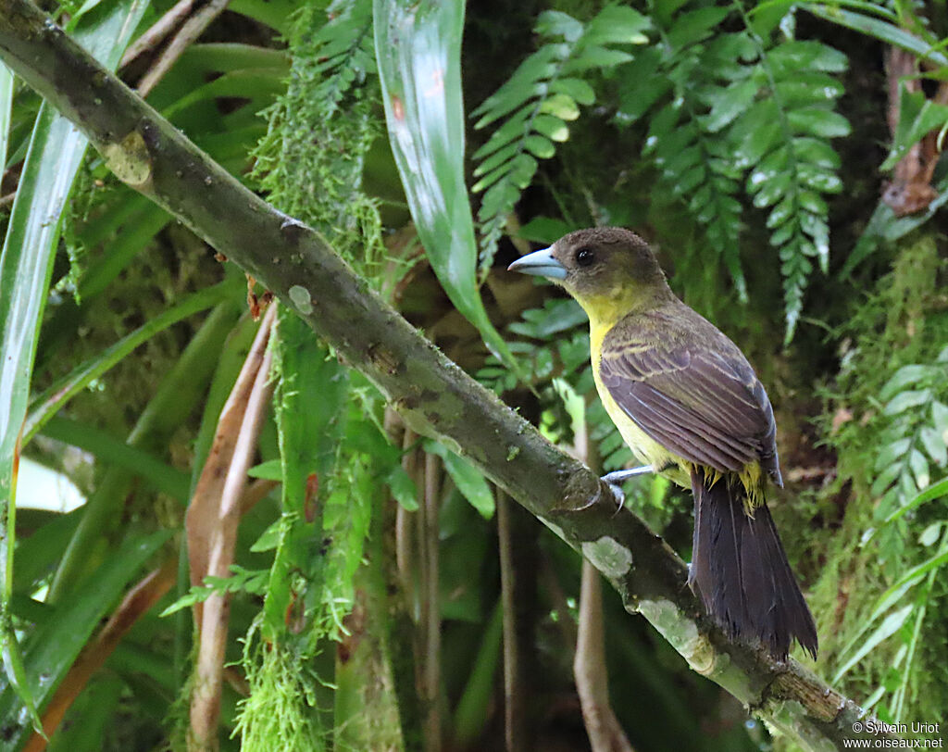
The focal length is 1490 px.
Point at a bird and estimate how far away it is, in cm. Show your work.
Position in the image: (686, 429)
Edge pixels: (592, 231), (816, 657)
Span in pixels = sqrt((816 - 592)**2 + (657 - 231)**2) = 481 px
Physical span ~ 16.5 cm
Depth = focal length * physical span / span in pixels = 1490 * 16.5 / 481 = 51.1 cm
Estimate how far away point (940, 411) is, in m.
0.567
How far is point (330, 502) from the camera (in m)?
0.503
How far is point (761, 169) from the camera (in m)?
0.588
